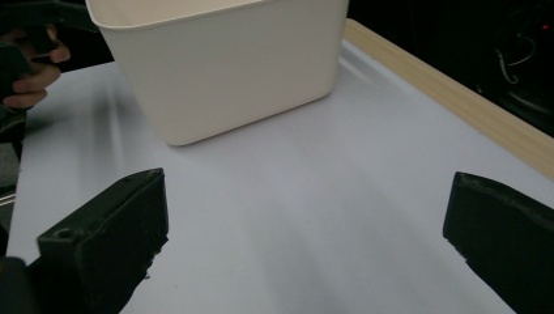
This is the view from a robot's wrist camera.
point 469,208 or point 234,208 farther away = point 234,208
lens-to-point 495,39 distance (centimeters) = 124.5
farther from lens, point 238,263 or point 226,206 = point 226,206
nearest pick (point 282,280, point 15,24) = point 282,280
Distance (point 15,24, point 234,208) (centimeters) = 28.8
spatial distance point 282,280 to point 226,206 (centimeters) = 9.1
